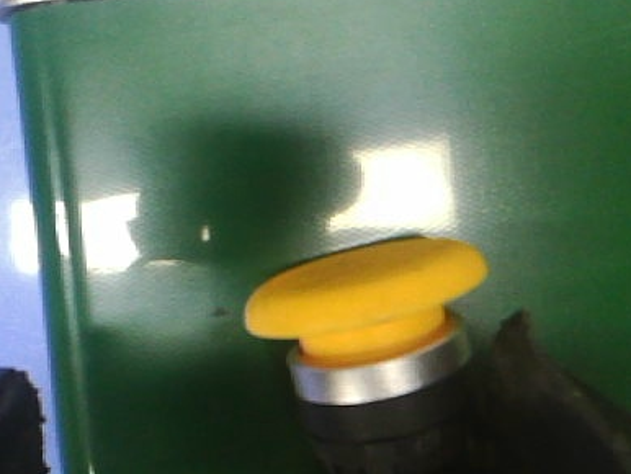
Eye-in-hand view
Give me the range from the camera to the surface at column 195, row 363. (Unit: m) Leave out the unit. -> 0.147
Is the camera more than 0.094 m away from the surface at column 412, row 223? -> Yes
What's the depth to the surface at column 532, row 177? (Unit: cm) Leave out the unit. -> 14.9
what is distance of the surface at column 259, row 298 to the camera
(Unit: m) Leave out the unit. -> 0.143
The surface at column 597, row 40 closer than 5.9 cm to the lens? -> No
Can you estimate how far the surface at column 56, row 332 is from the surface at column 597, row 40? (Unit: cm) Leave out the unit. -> 11.2
